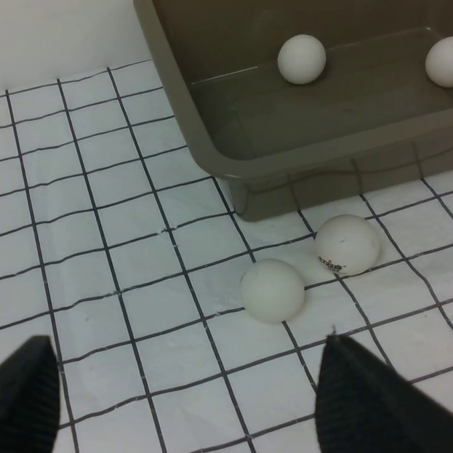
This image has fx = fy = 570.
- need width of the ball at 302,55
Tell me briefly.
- 0.040 m, roughly.
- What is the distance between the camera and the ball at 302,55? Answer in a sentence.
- The ball at 302,55 sits about 0.474 m away.
